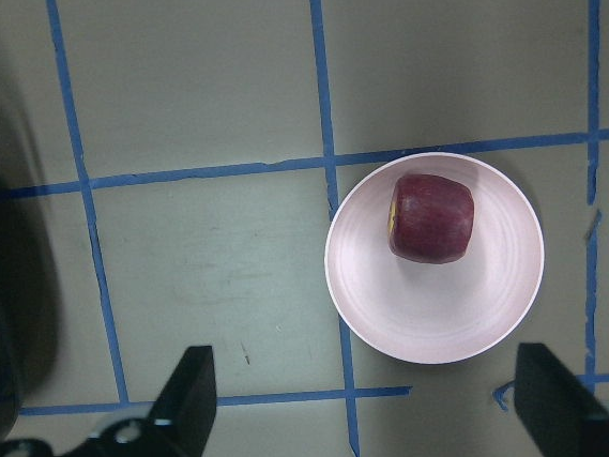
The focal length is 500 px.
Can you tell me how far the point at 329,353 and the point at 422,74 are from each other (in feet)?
0.926

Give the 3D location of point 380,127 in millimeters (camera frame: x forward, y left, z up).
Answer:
(459, -70, 92)

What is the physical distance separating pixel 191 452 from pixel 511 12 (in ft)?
1.457

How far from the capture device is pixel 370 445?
517mm

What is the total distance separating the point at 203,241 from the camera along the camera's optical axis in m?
0.495

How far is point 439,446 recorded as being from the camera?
20.08 inches

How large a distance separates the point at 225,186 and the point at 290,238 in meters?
0.079

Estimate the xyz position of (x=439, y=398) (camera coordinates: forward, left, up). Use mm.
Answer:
(500, -137, -173)

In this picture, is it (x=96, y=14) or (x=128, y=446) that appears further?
(x=96, y=14)

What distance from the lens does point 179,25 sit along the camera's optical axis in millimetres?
460

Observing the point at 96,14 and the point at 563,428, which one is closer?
the point at 563,428

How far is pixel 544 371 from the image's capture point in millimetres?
122

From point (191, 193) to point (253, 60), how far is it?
0.137m

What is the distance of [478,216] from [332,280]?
0.149m

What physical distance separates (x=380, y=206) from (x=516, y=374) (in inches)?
12.95

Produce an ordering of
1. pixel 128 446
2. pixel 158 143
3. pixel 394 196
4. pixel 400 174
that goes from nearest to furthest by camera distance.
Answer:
pixel 128 446
pixel 394 196
pixel 400 174
pixel 158 143

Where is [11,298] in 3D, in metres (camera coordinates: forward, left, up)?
(0.526, 0.301, -0.072)

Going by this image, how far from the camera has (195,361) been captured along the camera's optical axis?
5.24 inches

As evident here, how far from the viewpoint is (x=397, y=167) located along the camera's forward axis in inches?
17.52

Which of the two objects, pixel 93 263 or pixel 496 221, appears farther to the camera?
pixel 93 263

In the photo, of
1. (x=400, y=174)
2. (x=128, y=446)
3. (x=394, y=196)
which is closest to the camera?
(x=128, y=446)

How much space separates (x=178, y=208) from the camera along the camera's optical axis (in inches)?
19.33

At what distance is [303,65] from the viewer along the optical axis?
45.5cm
